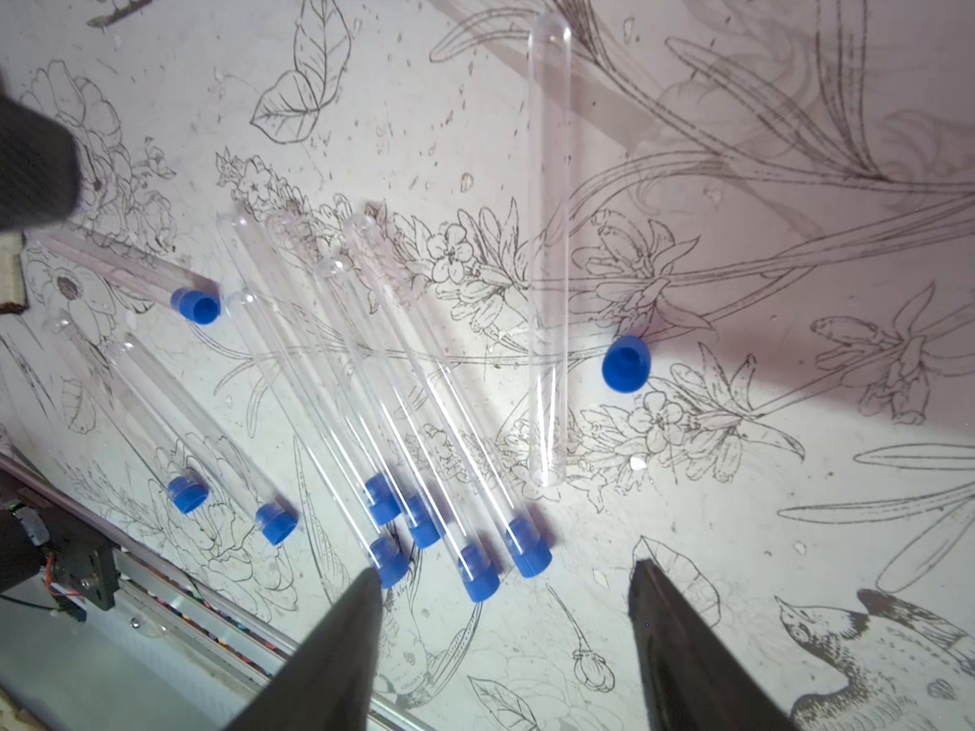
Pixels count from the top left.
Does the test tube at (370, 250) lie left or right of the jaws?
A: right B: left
B
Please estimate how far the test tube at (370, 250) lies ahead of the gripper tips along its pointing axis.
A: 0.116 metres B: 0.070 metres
A
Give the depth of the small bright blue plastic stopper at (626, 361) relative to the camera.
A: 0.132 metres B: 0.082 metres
A
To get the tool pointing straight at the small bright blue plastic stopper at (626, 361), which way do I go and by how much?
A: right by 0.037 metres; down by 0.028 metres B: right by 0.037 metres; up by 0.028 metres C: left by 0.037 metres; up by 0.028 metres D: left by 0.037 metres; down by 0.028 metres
B
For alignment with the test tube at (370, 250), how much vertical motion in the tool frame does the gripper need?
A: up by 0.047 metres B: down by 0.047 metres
A
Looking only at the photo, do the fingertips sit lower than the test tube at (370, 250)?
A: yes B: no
A
